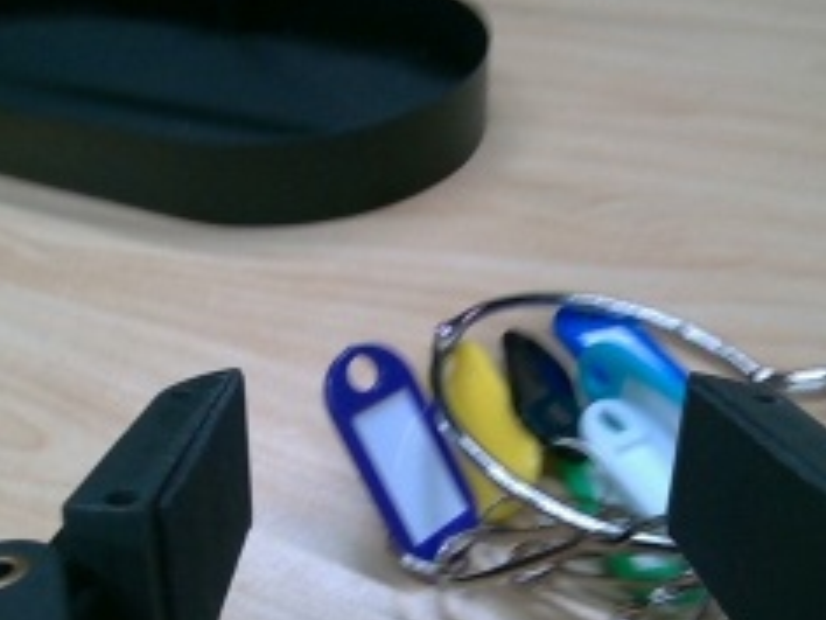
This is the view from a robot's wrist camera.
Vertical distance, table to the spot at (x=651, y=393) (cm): 1.5
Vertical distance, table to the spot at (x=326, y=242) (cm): 0.0
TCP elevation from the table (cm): 4.9
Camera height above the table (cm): 13.4
